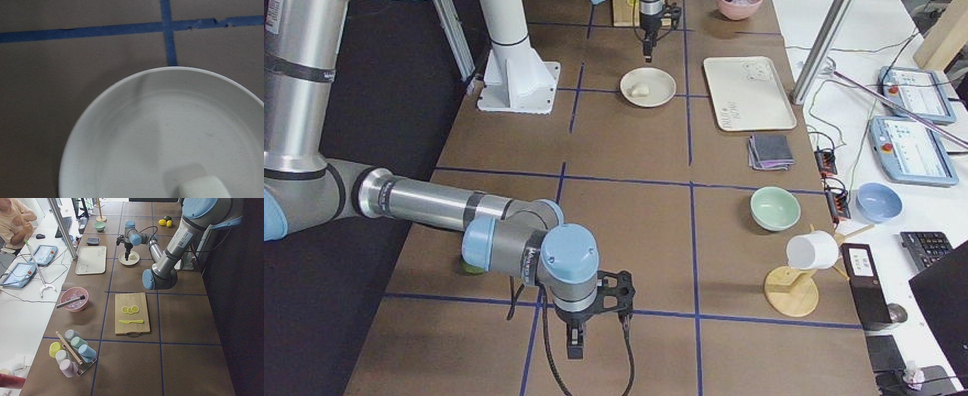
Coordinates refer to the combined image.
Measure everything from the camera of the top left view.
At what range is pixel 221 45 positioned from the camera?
0.237 m

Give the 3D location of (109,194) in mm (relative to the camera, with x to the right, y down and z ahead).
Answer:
(-21, 87, 224)

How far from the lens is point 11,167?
0.228 m

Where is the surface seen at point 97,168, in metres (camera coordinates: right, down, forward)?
(-0.031, 0.063, 0.222)

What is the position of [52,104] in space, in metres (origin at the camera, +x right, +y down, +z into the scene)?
(-0.076, 0.005, 0.231)

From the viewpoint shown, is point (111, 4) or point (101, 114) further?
point (111, 4)

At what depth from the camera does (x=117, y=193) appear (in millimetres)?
224

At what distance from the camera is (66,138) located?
22.9cm

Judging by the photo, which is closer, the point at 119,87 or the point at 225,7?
the point at 119,87

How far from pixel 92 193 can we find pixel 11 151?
0.280 feet

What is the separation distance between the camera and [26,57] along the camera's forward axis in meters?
0.233

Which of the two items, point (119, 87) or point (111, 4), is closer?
point (119, 87)

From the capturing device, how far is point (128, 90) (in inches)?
8.37

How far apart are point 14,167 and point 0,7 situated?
0.155m

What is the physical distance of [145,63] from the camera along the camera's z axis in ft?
0.769

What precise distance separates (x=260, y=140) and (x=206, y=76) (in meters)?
0.079

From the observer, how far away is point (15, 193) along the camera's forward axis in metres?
0.227

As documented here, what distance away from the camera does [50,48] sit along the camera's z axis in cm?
23.3

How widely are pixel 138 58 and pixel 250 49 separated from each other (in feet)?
0.367

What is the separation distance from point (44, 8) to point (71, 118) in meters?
0.111

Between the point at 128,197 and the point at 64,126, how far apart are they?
0.089m
